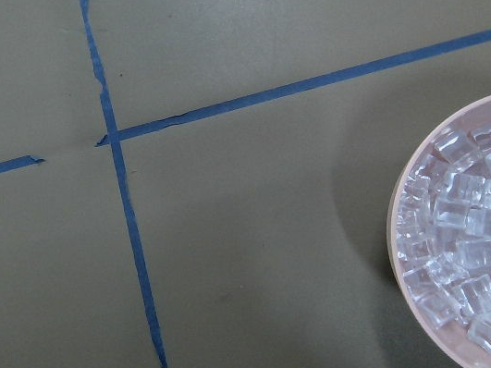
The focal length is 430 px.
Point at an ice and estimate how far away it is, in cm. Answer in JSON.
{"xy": [486, 330], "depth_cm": 31.6}
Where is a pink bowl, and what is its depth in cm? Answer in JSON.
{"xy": [486, 110], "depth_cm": 30.2}
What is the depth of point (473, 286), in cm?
31.9
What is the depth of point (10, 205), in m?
0.42
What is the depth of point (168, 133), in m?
0.41
